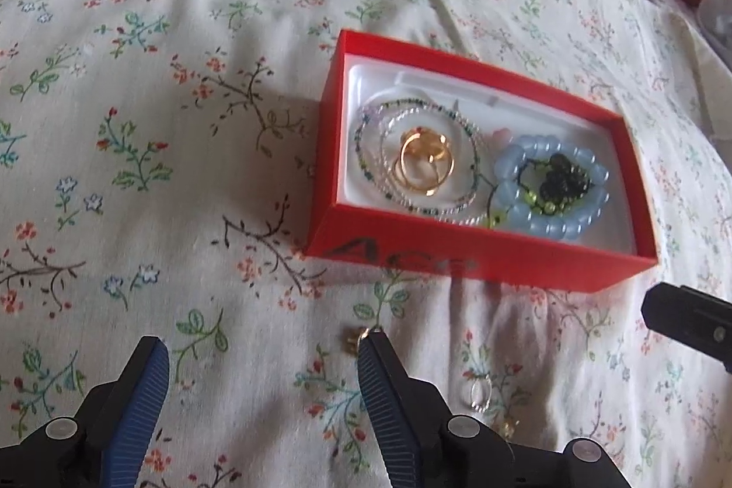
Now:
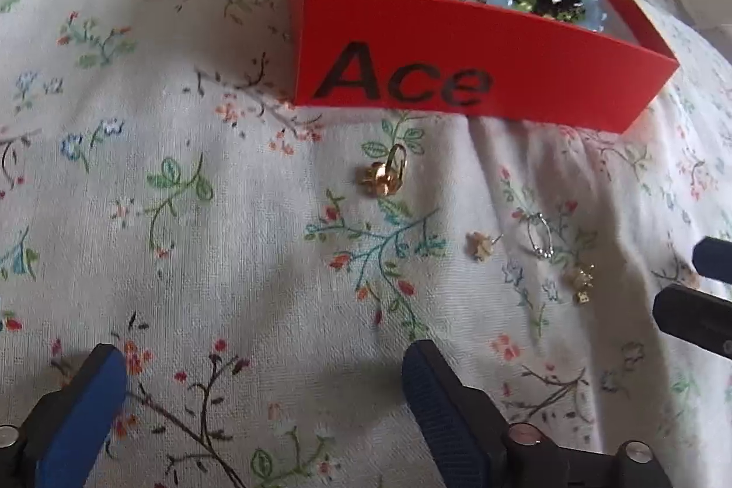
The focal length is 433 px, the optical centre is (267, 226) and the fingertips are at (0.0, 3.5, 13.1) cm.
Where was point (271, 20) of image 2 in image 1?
[299, 149]
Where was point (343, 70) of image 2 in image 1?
[350, 247]
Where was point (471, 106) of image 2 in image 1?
[457, 273]
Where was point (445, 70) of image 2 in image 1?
[438, 257]
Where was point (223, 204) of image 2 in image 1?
[235, 354]
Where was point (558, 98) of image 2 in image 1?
[537, 273]
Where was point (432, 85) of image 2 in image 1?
[425, 262]
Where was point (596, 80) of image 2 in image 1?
[574, 271]
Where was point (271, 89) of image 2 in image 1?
[287, 237]
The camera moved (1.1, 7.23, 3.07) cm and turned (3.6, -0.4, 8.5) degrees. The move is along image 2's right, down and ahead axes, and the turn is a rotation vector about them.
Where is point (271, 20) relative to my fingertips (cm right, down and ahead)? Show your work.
Match in image 1: (299, 149)
Lens distortion: too large to triangulate
Depth ≈ 18.8 cm
Right of the camera ≈ 0.2 cm
Down from the camera ≈ -9.8 cm
Offset = (right, down, depth) - fingertips = (0.2, -9.8, 18.8) - (0.0, 3.5, 13.1) = (0.2, -13.3, 5.7) cm
Between the fingers? no
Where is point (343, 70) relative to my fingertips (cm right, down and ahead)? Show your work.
Match in image 1: (350, 247)
Lens distortion: small
With the camera's turn undone = (350, 247) rotated by (-3.6, 0.4, -8.5) degrees = (358, 262)
Disparity in y = 262 - 70 = 192 px
Pixels from centre = 262 - 226 = 36 px
Depth = (focal length * move down - pixels from centre * move ahead) / disparity = (433 * 7.23 - 36 * 3.07) / 192 = (3130.59 - 110.52) / 192 = 3020.07 / 192 = 15.7 cm
Right of the camera ≈ 2.9 cm
Down from the camera ≈ -6.0 cm
Offset = (right, down, depth) - fingertips = (2.9, -6.0, 15.7) - (0.0, 3.5, 13.1) = (2.9, -9.5, 2.6) cm
Between the fingers? no
